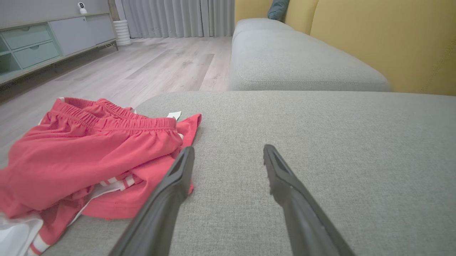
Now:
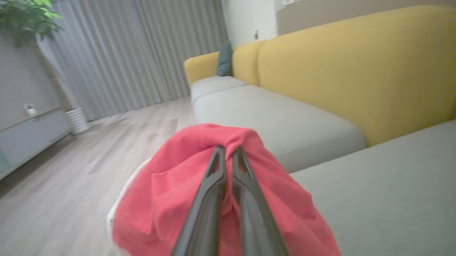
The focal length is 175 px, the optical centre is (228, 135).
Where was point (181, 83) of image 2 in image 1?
[227, 20]
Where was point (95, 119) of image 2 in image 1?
[137, 37]
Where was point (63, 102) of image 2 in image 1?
[112, 10]
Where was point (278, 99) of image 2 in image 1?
[321, 45]
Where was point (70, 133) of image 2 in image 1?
[114, 42]
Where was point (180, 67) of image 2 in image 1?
[230, 1]
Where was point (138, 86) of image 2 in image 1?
[184, 12]
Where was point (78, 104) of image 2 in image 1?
[124, 17]
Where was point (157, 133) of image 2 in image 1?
[192, 62]
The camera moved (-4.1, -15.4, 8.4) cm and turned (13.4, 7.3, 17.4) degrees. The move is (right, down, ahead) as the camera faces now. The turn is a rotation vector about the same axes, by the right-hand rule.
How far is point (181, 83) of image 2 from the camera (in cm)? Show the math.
In image 1: (227, 20)
Lens distortion: small
Without the rotation = (227, 20) rotated by (-13.4, -7.3, -17.4) degrees = (181, 78)
Shift in y = 78 − 83 = -5 px, too small to triangulate
Depth by eye ≈ 346.5 cm
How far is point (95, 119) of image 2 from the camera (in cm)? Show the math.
In image 1: (137, 37)
Lens distortion: small
Without the rotation = (137, 37) rotated by (-13.4, -7.3, -17.4) degrees = (96, 113)
Shift in y = 113 − 119 = -6 px, too small to triangulate
Depth by eye ≈ 332.6 cm
